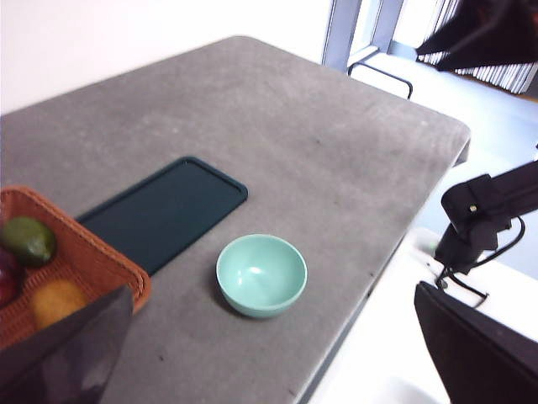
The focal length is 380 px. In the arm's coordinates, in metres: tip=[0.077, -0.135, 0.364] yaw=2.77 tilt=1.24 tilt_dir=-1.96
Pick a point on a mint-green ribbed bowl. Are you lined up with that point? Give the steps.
Mint-green ribbed bowl: at (261, 268)
Going straight down, the gripper lands: below the picture
Gap right in the picture ~ -0.002 m
Gap up in the picture ~ 0.290 m
Picture right, in the arm's axes = (cos(yaw), sin(yaw)) = (cos(2.77), sin(2.77)) = (-0.932, 0.363)
Picture up, in the arm's axes = (-sin(yaw), cos(yaw)) = (-0.363, -0.932)
Move = gap right * picture right + gap up * picture up = -0.002 * (-0.932, 0.363) + 0.290 * (-0.363, -0.932) = (-0.103, -0.271) m
Goal = tip + move = (0.077, -0.135) + (-0.103, -0.271) = (-0.026, -0.406) m
Distance to move = sqrt((-0.103)**2 + (-0.271)**2) = 0.290 m
Lined up (within 0.02 m)? 0.290 >= 0.02, so no
